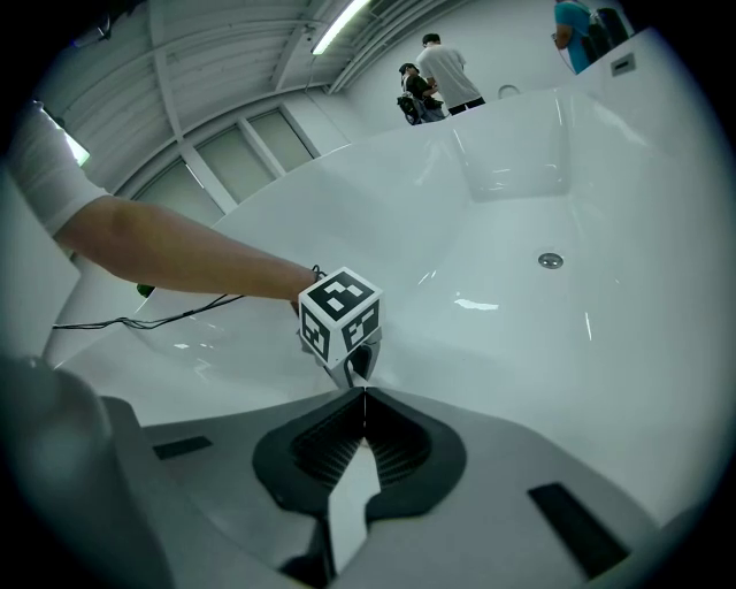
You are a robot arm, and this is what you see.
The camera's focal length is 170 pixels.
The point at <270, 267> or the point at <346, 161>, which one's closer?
The point at <270, 267>
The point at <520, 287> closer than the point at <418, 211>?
Yes
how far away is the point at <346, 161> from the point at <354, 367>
48.9 centimeters
